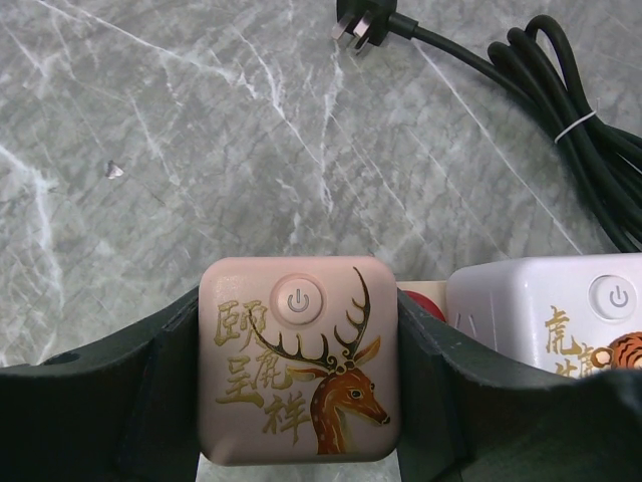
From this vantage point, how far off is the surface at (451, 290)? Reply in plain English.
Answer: 15.6 centimetres, roughly.
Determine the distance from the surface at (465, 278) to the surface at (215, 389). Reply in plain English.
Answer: Roughly 9.7 centimetres in a straight line.
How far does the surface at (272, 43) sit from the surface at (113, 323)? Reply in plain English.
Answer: Straight line: 20.0 centimetres.
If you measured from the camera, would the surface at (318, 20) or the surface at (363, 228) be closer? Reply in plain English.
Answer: the surface at (363, 228)
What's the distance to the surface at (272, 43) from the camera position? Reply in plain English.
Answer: Its depth is about 26.2 centimetres.
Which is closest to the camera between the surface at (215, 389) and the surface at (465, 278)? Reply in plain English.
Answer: The surface at (215, 389) is closer.
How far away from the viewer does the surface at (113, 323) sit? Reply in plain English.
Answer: It's roughly 20.0 centimetres from the lens.
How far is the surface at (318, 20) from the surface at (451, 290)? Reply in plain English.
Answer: Roughly 21.3 centimetres in a straight line.
